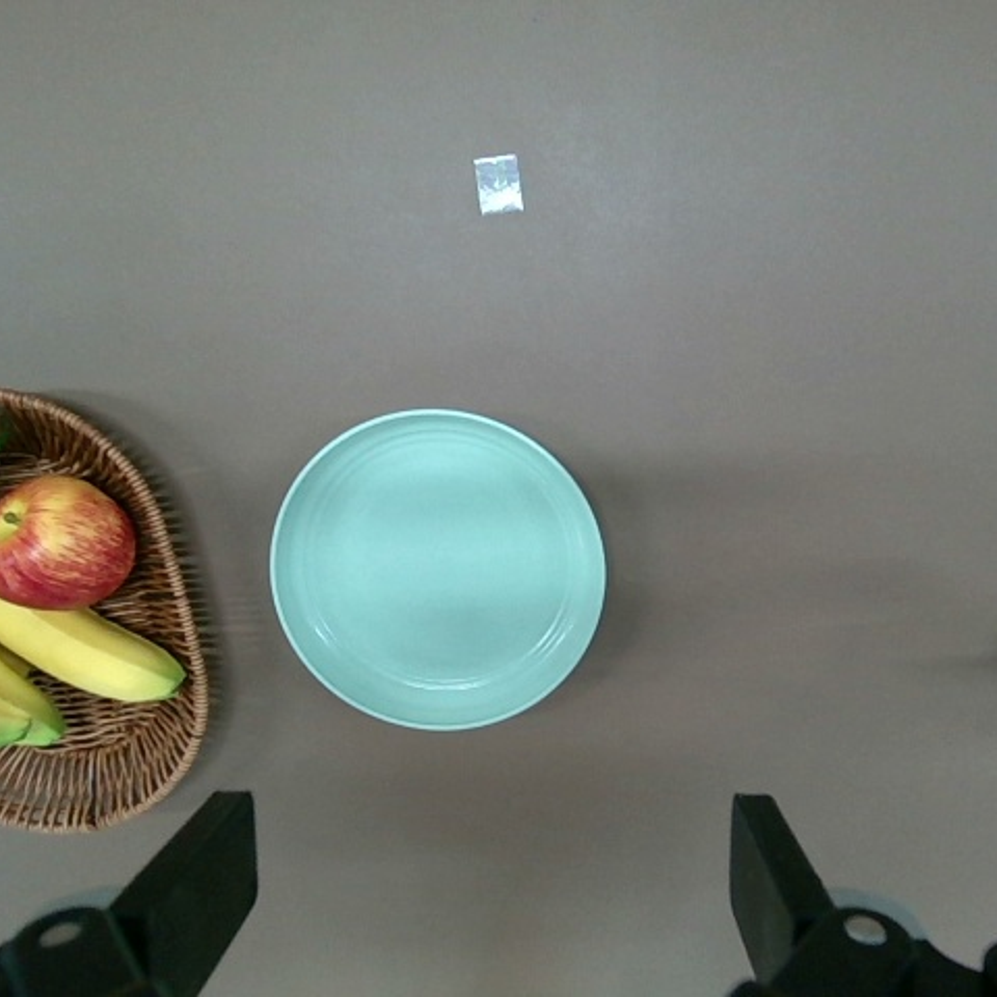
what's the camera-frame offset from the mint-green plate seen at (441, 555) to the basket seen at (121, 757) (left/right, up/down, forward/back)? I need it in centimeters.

20.9 left, 13.1 down and 1.9 forward

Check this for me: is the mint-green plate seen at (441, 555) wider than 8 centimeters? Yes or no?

yes

